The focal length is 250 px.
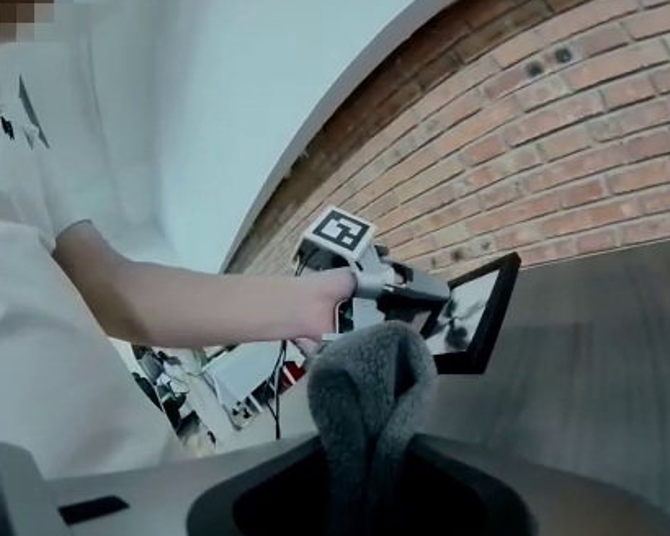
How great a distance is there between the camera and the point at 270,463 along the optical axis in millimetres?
63

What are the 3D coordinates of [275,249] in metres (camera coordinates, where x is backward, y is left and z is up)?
(-1.556, 0.370, 0.120)

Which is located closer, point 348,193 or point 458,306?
point 458,306

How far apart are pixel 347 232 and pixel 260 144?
890mm

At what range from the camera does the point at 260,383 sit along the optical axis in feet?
5.761

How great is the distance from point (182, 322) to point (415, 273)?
0.264m

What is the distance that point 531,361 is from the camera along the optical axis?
27.6 centimetres

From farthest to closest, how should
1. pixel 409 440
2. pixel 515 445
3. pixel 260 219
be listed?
pixel 260 219, pixel 515 445, pixel 409 440

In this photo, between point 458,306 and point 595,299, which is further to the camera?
point 595,299

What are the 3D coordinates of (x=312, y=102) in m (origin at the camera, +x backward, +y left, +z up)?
(-0.703, 0.076, 0.499)

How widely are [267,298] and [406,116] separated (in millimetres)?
677

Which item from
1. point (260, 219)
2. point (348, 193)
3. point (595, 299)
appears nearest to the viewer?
point (595, 299)

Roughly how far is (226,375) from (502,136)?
1977mm

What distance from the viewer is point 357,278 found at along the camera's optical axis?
0.256 metres

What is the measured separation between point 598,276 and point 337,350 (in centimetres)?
58.0

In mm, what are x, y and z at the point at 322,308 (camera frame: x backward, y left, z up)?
(-253, 13, -41)

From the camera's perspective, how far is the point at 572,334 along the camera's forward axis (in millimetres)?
267

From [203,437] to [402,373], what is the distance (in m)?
3.237

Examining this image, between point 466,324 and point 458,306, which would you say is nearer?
point 466,324

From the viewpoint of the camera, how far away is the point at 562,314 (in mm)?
320

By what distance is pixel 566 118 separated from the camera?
37.3 centimetres

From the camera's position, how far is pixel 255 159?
3.417 feet

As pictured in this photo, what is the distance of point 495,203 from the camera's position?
0.569m
